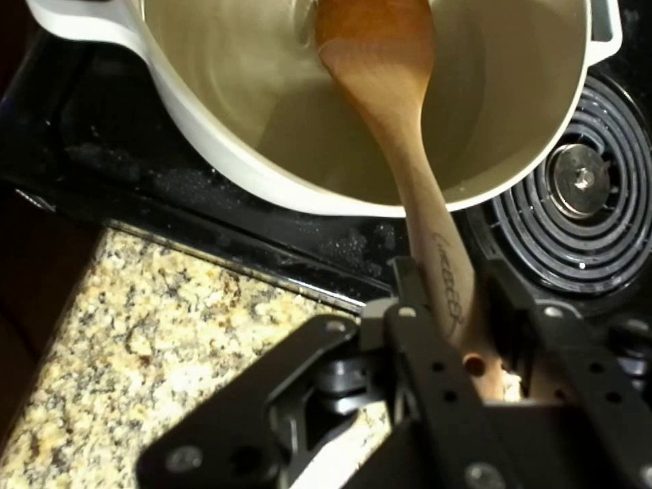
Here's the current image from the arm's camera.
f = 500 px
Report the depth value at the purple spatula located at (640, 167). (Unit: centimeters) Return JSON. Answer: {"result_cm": null}
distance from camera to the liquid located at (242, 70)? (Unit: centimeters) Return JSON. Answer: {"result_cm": 31.0}
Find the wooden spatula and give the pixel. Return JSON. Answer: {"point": [420, 187]}
